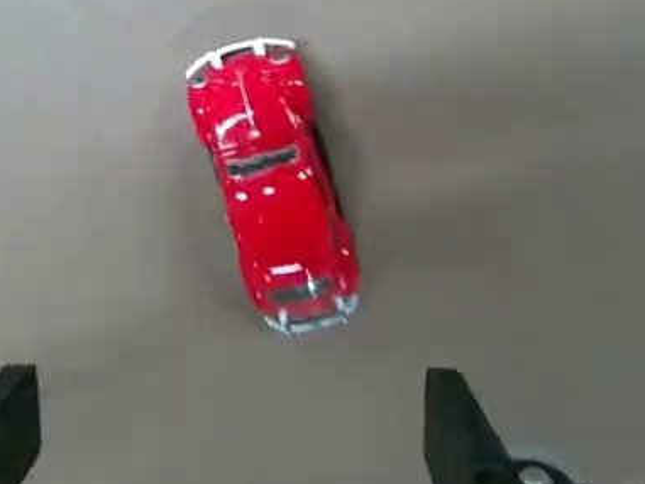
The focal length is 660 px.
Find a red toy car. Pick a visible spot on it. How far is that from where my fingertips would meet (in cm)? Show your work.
Where the fingertips would meet: pixel (235, 378), depth ≈ 15.6 cm
Red toy car: pixel (251, 100), depth ≈ 23.8 cm
Forward = object depth - fingertip depth = 23.8 - 15.6 = 8.2 cm
Right of the fingertips ≈ 0.1 cm
Down from the fingertips ≈ -7.4 cm
Distance = sqrt(forward^2 + right^2 + down^2) = sqrt(8.2^2 + 0.1^2 + (-7.4)^2) = 11.0 cm
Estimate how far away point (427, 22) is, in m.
0.252
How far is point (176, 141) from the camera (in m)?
0.266
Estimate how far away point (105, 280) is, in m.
0.278
